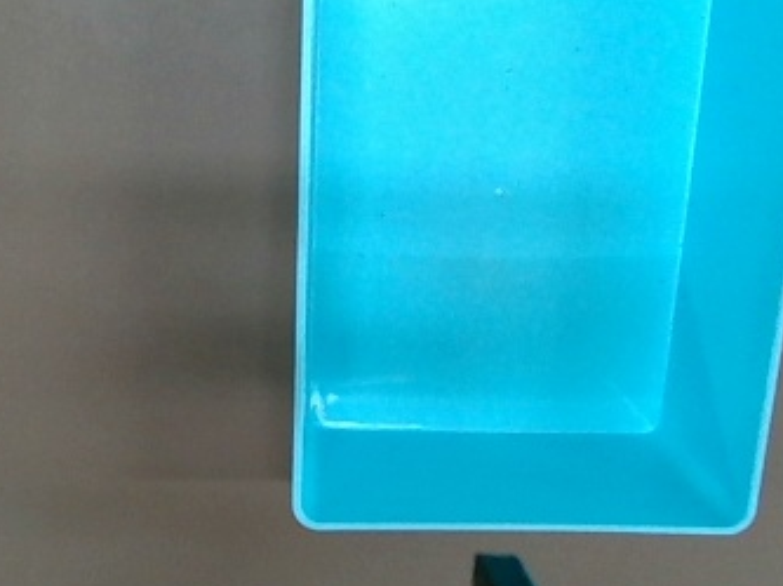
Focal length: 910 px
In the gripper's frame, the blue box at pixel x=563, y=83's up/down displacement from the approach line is 11.0 cm up.
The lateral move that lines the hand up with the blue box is 17.8 cm to the right.
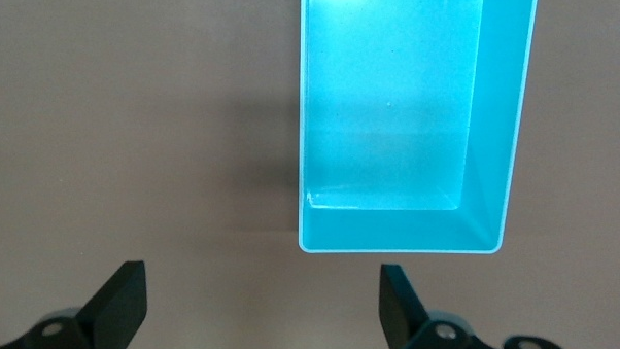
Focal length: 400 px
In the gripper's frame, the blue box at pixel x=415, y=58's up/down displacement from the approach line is 11.0 cm up.
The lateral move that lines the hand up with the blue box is 17.2 cm to the right.
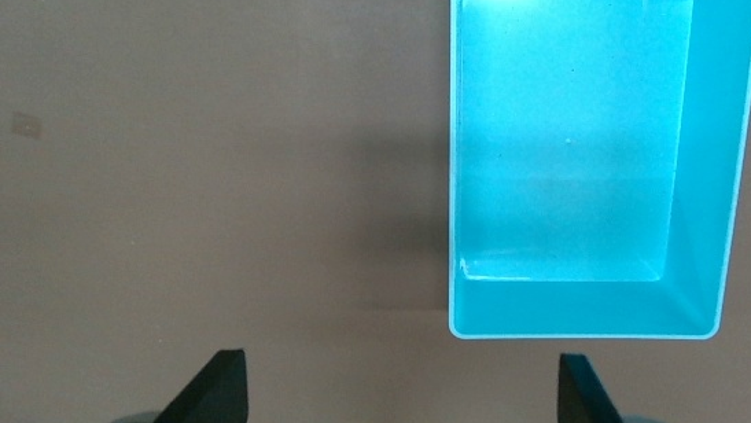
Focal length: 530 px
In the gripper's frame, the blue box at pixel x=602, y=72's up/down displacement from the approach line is 11.7 cm up.
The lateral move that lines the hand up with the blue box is 16.8 cm to the right.
